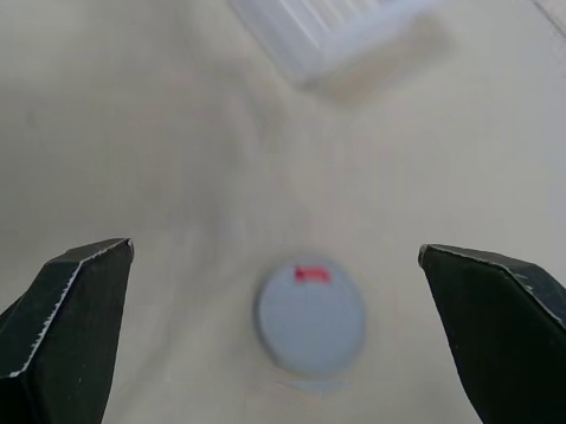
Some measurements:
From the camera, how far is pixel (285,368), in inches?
8.4 inches

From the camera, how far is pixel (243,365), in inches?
8.2 inches

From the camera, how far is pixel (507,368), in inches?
3.1 inches

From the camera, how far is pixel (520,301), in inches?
2.9 inches

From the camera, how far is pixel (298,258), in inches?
9.2 inches

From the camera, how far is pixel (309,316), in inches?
8.8 inches

